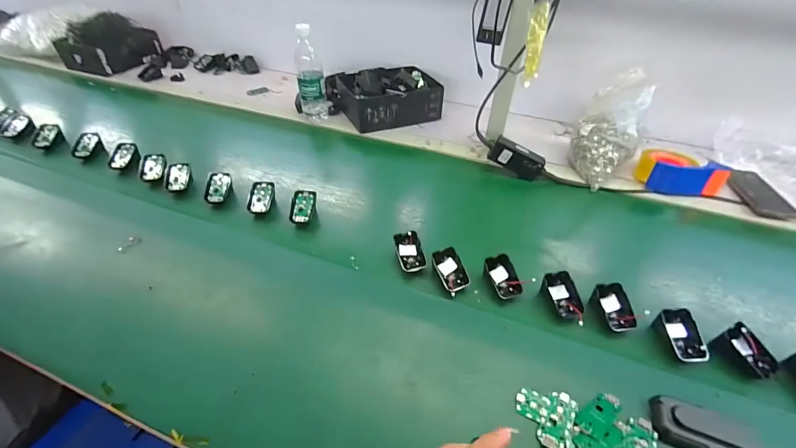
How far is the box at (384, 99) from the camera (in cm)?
95.0
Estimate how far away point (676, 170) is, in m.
0.712
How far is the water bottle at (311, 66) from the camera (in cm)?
88.3
